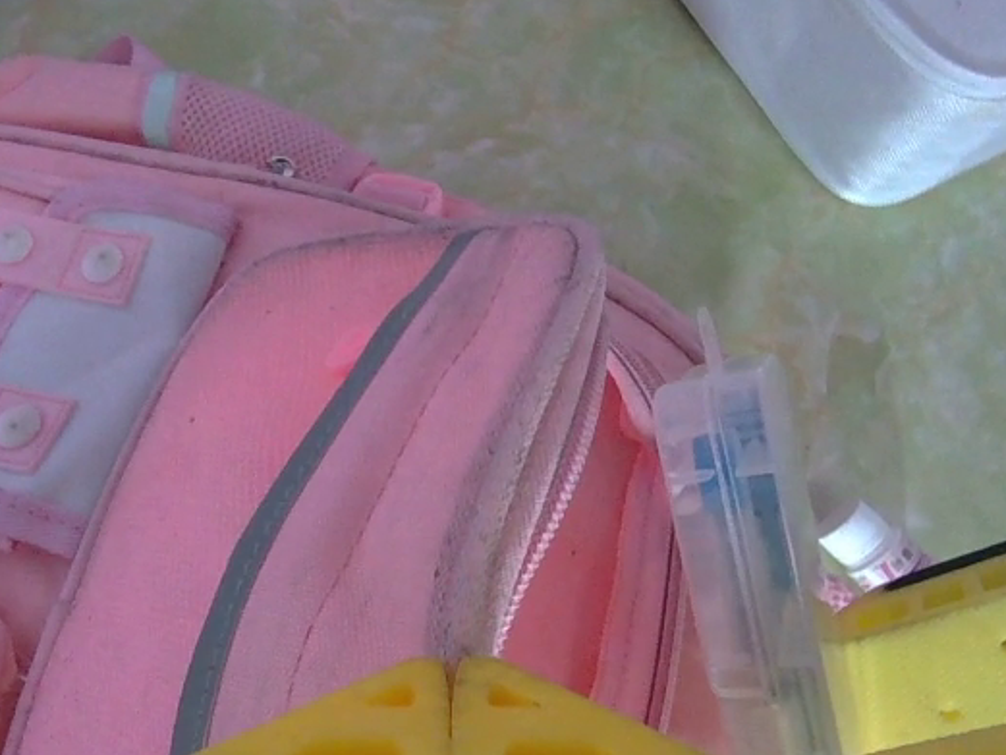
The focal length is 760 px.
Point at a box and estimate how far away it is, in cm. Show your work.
Pixel: (742, 531)
Opposite edges: (683, 555), (813, 527)
Apparent size = √((813 - 683)² + (555 - 527)²) = 133 px
Actual size ≈ 2.5 cm
Depth = focal length × actual size / apparent size = 760 × 2.5 / 133 = 14.3 cm
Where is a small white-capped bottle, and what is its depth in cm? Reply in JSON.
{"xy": [854, 537], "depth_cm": 32.0}
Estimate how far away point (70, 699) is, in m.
0.188
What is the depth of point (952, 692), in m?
0.143
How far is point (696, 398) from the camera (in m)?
0.150
